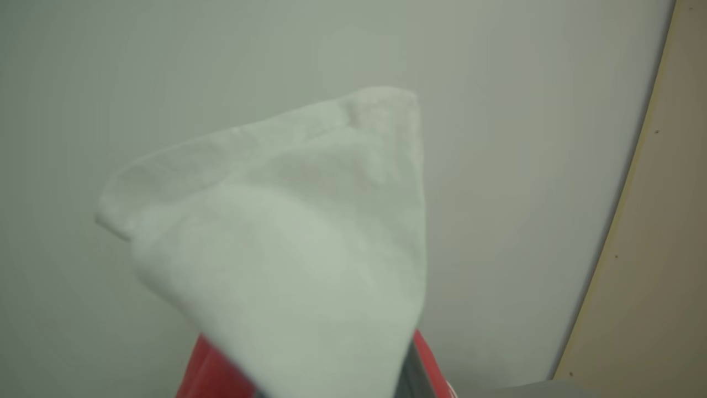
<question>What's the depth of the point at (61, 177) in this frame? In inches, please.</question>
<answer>16.3 in</answer>
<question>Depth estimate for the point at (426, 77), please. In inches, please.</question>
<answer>22.9 in</answer>
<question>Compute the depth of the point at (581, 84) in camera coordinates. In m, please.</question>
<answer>0.691 m</answer>
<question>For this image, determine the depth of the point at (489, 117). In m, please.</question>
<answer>0.636 m</answer>
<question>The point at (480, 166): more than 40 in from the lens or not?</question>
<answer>Nope</answer>
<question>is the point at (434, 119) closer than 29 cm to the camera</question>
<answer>Nope</answer>
